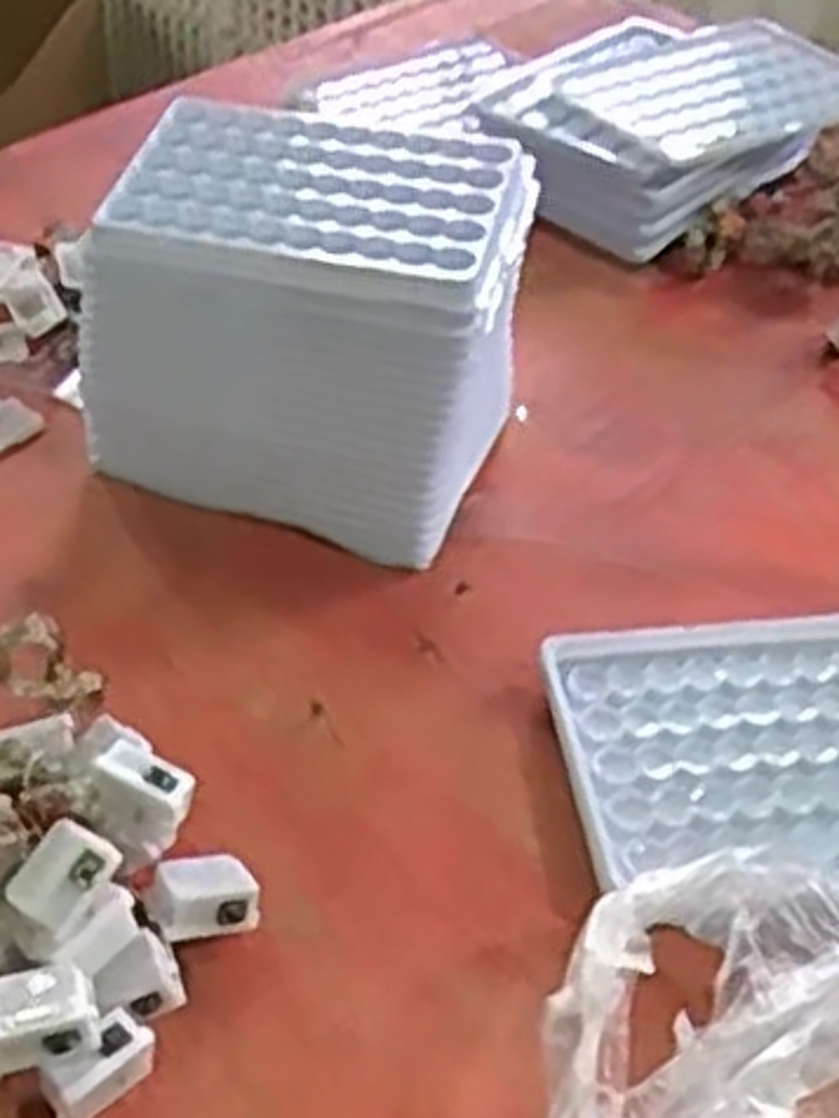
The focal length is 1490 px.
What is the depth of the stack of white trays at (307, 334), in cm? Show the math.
Edges: (354, 123), (357, 557)
Real span ≈ 14.8 cm
Apparent span = √((357 - 354)² + (557 - 123)²) = 434 px
Depth = focal length × real span / apparent span = 1490 × 14.8 / 434 = 50.8 cm
